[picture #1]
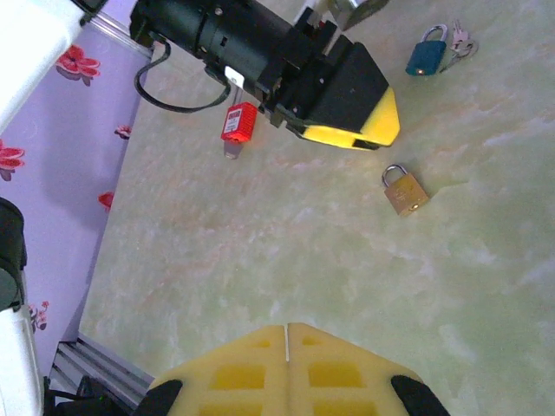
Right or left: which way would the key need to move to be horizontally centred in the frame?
left
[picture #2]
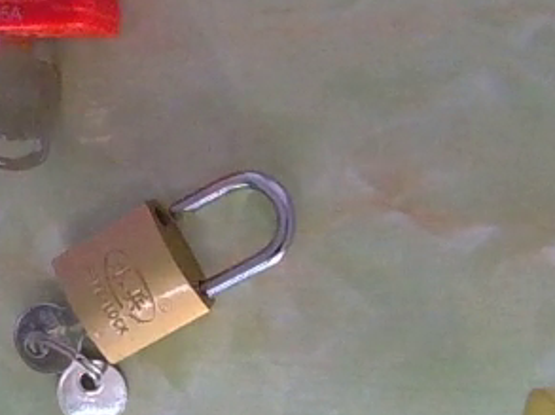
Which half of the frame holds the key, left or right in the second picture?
left
